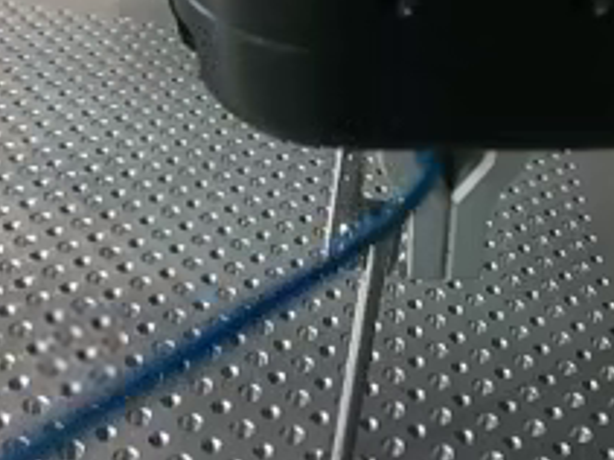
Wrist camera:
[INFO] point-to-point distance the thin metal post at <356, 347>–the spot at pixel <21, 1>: 48.5 cm
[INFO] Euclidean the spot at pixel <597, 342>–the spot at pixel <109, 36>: 40.4 cm
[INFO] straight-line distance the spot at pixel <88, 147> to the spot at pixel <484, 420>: 27.5 cm
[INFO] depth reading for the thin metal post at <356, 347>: 29.3 cm
